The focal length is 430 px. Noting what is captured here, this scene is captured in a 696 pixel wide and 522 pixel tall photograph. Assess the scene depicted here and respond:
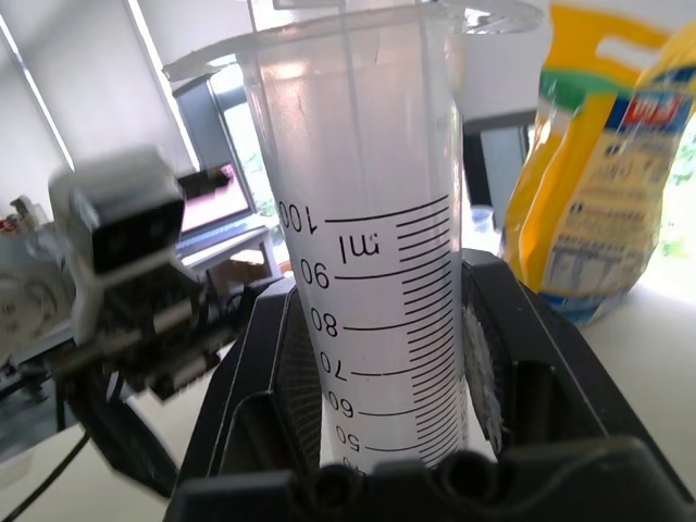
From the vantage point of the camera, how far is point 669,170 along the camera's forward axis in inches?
12.49

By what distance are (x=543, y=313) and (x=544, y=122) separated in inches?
12.39

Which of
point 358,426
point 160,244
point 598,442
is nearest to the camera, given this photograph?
point 598,442

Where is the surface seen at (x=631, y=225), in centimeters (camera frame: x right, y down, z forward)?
(22.8, -2.8, 33.8)

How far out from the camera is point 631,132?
292mm

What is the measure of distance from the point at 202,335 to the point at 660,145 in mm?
328

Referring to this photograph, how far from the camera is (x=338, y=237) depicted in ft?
0.23

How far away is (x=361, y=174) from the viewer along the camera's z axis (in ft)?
0.21

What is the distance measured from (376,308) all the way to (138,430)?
15.1cm

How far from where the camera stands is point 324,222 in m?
0.07

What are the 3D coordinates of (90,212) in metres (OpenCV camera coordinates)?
(-0.087, -0.017, 0.147)

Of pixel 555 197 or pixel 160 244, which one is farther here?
pixel 555 197

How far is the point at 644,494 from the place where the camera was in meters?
0.05

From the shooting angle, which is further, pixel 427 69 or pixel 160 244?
pixel 160 244

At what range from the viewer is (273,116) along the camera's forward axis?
0.07m

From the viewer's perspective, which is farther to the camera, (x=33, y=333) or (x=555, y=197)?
(x=555, y=197)

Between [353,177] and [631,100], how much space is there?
30.3 centimetres

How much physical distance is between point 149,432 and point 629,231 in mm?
362

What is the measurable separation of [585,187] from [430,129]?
0.31 m

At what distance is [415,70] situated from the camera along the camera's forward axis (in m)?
0.06

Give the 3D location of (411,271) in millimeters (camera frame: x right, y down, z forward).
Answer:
(11, 2, 71)

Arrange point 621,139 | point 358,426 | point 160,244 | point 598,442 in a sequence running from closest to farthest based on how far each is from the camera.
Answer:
1. point 598,442
2. point 358,426
3. point 160,244
4. point 621,139

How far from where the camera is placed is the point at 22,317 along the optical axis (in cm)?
19.7
